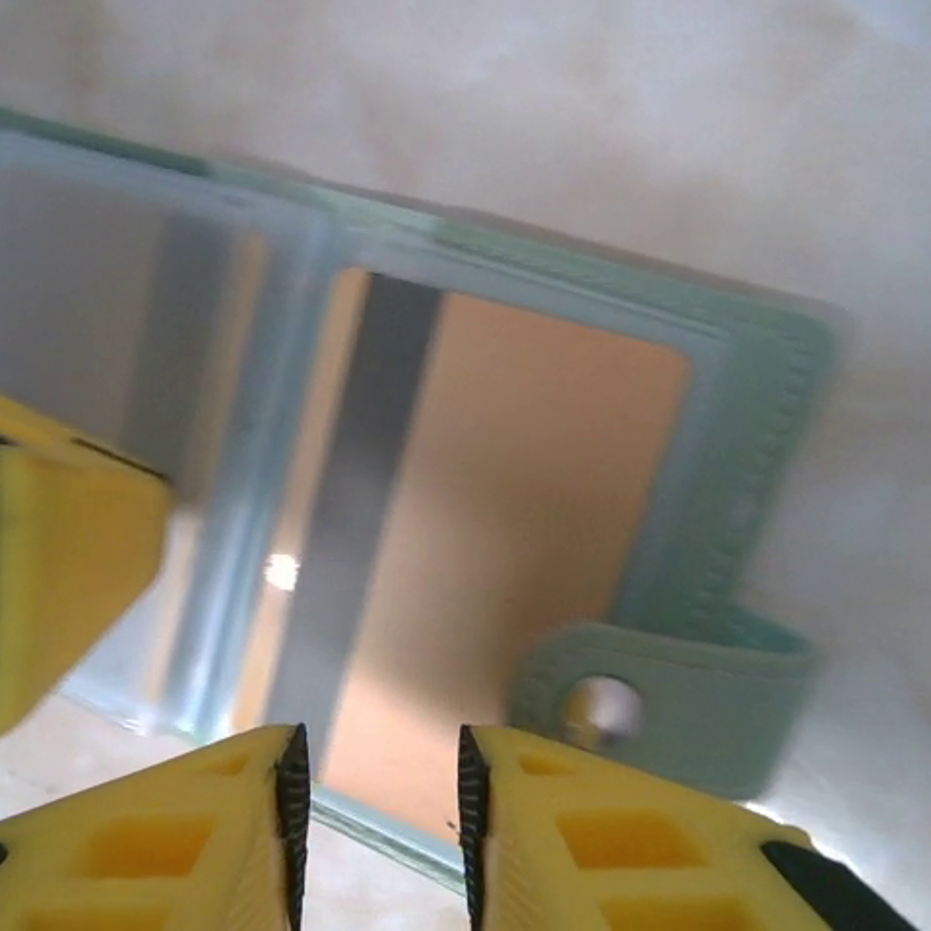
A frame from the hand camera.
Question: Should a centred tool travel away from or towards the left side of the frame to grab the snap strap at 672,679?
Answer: away from

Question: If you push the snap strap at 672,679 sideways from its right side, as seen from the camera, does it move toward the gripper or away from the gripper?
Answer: toward the gripper

